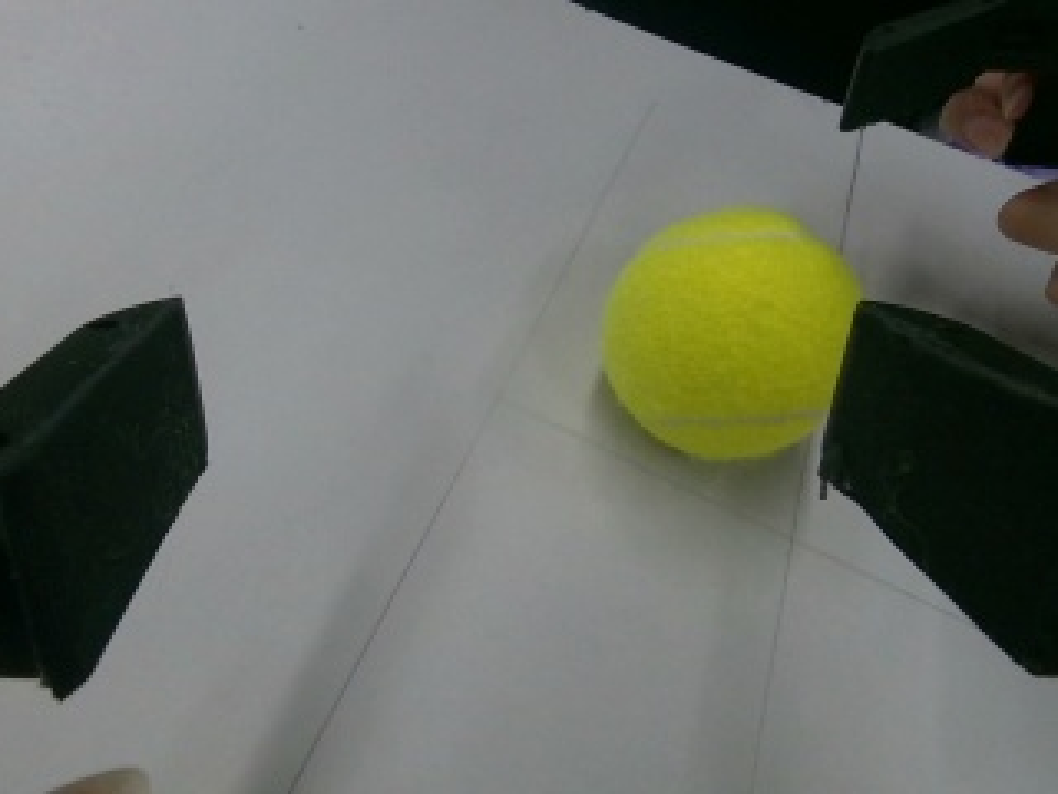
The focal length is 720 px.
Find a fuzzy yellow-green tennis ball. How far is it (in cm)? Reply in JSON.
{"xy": [735, 296], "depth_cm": 16.7}
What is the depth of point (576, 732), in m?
0.162
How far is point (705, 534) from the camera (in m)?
0.198
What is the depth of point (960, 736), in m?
0.177
